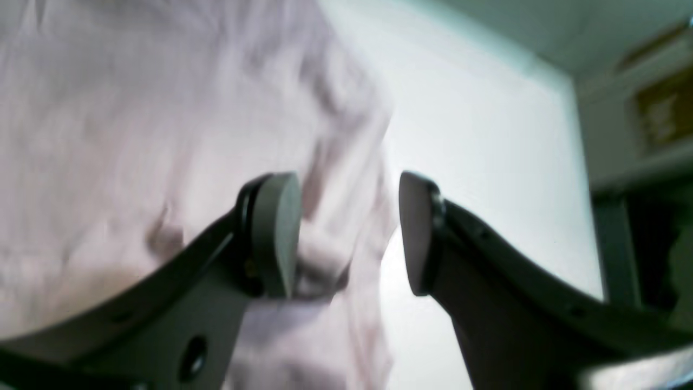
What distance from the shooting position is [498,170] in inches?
13.66

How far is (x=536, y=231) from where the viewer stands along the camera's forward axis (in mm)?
344

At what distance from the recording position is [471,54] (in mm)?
401

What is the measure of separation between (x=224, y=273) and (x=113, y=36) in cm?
22.2

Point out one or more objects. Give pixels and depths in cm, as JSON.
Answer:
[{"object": "T-shirt", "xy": [135, 109], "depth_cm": 19.4}]

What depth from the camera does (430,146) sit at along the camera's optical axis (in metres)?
0.309

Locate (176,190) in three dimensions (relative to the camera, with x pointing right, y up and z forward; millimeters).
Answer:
(-111, 3, 191)

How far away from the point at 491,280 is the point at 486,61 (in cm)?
43.7

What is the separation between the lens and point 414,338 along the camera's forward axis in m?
0.235

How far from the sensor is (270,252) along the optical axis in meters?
0.083

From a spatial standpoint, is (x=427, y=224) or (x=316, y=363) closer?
(x=427, y=224)

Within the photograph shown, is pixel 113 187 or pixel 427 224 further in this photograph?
pixel 113 187

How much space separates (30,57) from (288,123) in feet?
0.530

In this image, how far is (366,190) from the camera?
25.6 cm

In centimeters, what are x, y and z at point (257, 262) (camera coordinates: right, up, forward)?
(-2.6, -1.9, 8.5)

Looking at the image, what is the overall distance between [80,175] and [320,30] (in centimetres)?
23.1

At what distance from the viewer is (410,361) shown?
0.749 feet
